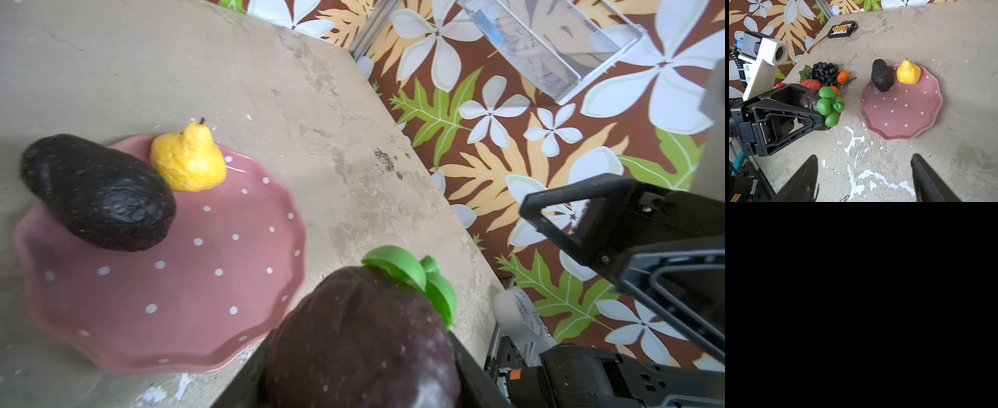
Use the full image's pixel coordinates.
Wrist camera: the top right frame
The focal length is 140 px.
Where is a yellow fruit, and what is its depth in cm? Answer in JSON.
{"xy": [908, 73], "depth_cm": 32.5}
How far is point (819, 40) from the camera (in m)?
0.734
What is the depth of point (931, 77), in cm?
32.8
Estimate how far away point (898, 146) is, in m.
0.304
